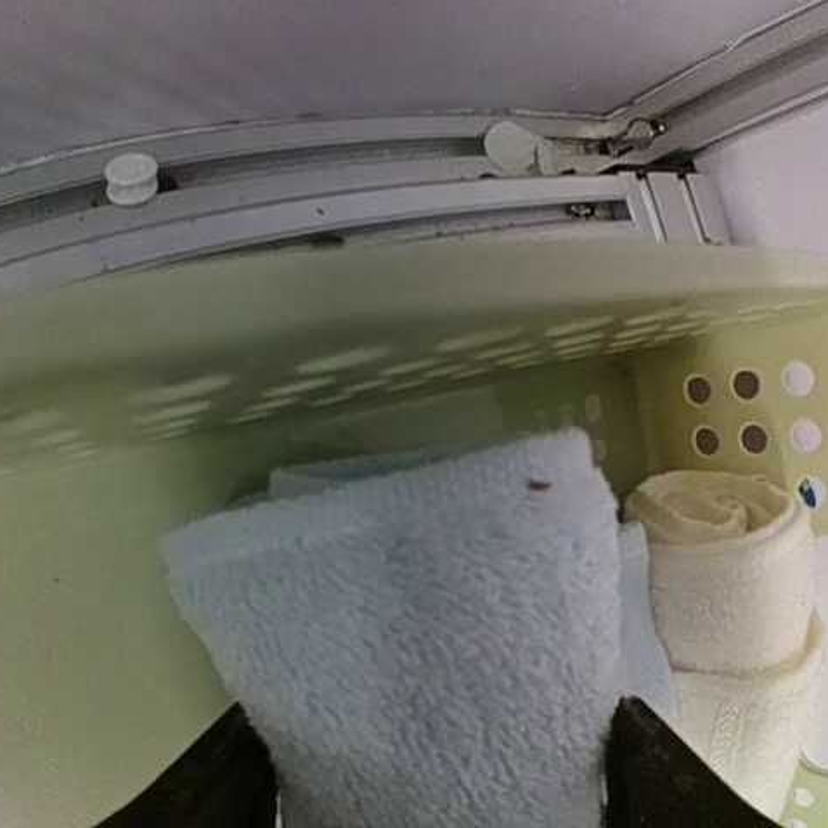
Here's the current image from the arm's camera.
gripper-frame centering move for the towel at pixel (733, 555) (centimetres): 5.8 right and 2.2 up
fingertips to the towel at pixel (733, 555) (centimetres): 6.5
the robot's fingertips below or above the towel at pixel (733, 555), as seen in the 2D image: below
